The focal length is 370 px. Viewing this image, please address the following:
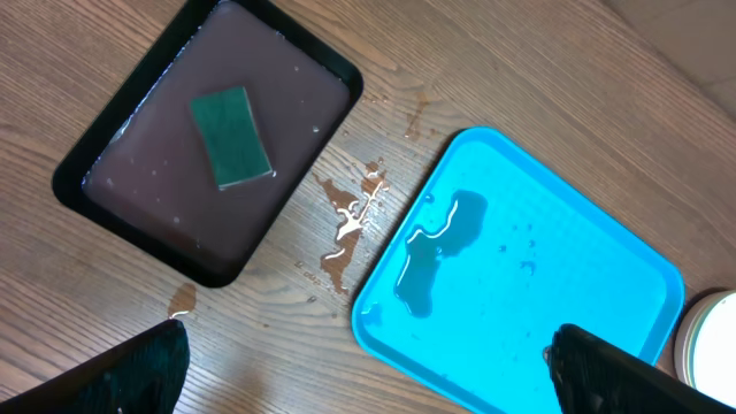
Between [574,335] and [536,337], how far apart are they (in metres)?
0.457

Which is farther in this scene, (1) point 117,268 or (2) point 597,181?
(2) point 597,181

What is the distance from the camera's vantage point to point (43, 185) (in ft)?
1.184

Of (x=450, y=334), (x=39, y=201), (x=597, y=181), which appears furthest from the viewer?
(x=597, y=181)

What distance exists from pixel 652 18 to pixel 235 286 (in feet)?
2.056

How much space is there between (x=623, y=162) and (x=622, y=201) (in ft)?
0.179

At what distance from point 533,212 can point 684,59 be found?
314mm

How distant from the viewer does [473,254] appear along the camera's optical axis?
1.522 ft

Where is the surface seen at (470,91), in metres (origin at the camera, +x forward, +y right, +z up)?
(0.462, 0.125, 0.145)

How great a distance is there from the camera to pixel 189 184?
0.386 metres

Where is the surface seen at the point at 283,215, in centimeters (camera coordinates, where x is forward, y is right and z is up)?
(41.3, -9.5, -0.8)

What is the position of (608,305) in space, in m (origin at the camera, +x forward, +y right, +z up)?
(0.511, 0.330, -0.134)

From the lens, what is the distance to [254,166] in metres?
0.378

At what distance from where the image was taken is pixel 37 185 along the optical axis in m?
0.360

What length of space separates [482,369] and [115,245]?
44.3 cm

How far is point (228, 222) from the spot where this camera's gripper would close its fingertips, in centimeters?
33.5

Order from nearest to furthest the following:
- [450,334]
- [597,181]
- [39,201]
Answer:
[39,201], [450,334], [597,181]

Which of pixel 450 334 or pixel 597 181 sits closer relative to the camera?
pixel 450 334

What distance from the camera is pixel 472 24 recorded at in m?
0.462

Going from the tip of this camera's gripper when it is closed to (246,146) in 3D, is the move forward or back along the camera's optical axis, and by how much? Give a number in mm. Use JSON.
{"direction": "forward", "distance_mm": 279}

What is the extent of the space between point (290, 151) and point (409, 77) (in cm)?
16.8

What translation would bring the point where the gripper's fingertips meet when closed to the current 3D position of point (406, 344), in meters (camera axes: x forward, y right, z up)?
(0.351, 0.045, -0.129)

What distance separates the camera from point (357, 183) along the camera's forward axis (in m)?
0.431

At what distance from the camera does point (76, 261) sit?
368 millimetres

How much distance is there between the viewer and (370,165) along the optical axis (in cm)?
43.4

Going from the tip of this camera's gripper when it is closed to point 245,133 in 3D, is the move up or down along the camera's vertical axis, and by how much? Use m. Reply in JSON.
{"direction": "up", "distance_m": 0.108}

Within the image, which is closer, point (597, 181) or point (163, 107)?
point (163, 107)
